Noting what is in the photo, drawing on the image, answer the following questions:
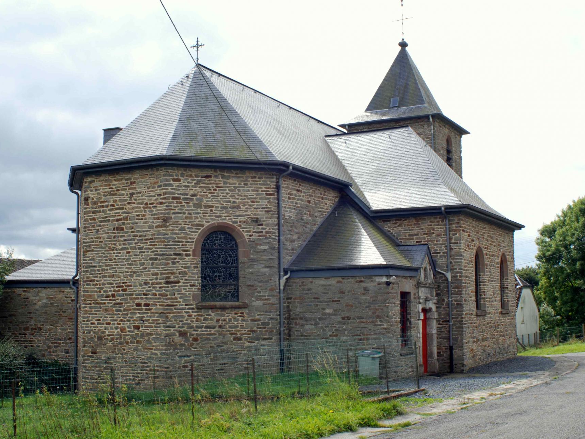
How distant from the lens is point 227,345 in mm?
15522

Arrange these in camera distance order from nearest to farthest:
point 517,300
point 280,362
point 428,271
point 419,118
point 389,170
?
1. point 280,362
2. point 428,271
3. point 389,170
4. point 419,118
5. point 517,300

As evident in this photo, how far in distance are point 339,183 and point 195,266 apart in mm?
5958

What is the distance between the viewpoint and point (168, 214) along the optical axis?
1559 centimetres

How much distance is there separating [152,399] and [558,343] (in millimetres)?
26952

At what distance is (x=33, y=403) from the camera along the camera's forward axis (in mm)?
9834

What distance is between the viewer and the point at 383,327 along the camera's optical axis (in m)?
15.9

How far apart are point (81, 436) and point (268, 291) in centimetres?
793

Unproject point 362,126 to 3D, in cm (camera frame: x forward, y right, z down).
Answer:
(2893, 319, -424)

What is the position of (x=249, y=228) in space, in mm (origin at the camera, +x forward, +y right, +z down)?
(16290, -1104, 220)

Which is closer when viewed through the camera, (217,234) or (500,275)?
(217,234)

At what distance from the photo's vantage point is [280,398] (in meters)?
11.1

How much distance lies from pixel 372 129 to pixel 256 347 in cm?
1332

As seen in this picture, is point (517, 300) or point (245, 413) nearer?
point (245, 413)

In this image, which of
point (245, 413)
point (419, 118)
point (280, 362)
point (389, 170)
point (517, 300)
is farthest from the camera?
point (517, 300)

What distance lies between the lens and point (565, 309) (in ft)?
136

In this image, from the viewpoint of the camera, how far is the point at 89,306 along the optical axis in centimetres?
1605

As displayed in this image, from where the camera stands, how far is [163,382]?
15.0 metres

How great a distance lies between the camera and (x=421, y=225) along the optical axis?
19.5 meters

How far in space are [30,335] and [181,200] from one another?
8373mm

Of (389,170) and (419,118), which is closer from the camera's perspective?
(389,170)

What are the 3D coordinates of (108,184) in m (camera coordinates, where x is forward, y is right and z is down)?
(16.30, -4.76, -0.90)

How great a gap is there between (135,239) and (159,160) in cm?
209
